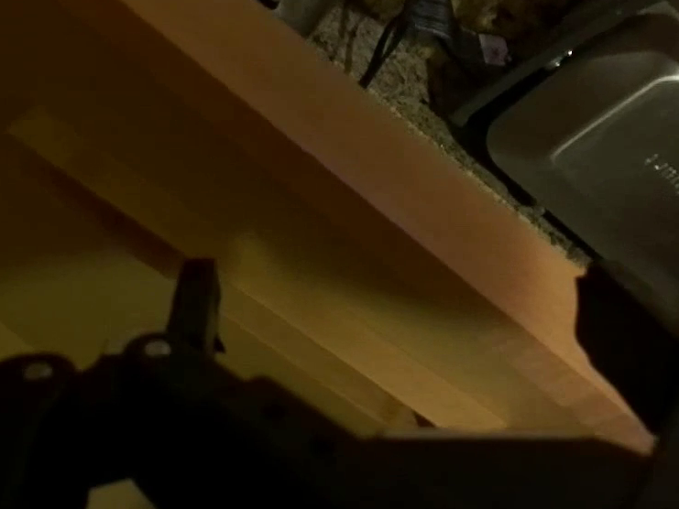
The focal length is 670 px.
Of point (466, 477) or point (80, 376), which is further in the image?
point (80, 376)

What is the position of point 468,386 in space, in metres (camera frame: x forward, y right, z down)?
(0.247, 0.045, 0.047)

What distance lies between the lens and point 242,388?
96 mm

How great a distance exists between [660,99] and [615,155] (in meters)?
0.062

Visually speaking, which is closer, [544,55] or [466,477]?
[466,477]

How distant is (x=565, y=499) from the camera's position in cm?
8.8

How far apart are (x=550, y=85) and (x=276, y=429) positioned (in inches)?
21.64

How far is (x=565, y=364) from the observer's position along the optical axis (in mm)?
218

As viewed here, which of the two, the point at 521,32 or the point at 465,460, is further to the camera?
the point at 521,32

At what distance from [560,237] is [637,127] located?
0.190 m

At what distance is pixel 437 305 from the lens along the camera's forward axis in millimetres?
221

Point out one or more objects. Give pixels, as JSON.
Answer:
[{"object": "cabinet floor", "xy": [245, 174]}]

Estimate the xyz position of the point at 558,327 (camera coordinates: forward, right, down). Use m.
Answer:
(0.223, 0.069, 0.023)

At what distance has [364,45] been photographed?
2.374ft

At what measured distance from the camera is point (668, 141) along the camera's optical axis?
55.7 centimetres

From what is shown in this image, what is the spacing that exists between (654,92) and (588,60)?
0.177 feet

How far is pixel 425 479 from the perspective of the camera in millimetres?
79

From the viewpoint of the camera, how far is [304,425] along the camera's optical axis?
89 millimetres
